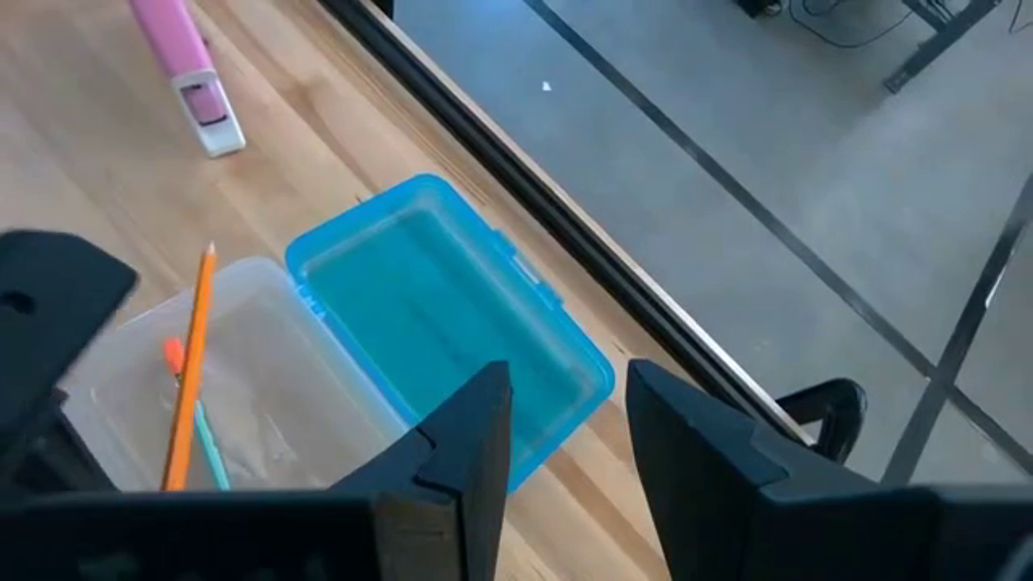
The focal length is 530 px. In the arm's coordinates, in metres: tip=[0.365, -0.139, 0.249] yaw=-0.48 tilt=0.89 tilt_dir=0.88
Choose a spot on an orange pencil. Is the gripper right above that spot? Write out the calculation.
Orange pencil: pixel (181, 441)
Going straight down, the gripper lands at: (441, 514)
Offset right in the picture ≈ -0.112 m
Offset up in the picture ≈ 0.008 m
Picture right, in the arm's axes = (cos(yaw), sin(yaw)) = (cos(-0.48), sin(-0.48)) = (0.887, -0.462)
Picture up, in the arm's axes = (-sin(yaw), cos(yaw)) = (0.462, 0.887)
Move = offset right · picture right + offset up · picture up = -0.112 · (0.887, -0.462) + 0.008 · (0.462, 0.887) = (-0.096, 0.059) m
Goal = tip + move = (0.365, -0.139) + (-0.096, 0.059) = (0.269, -0.080) m
Length of the move = √((-0.096)² + 0.059²) = 0.113 m
Lined up (within 0.02 m)? 0.113 ≥ 0.02, so no
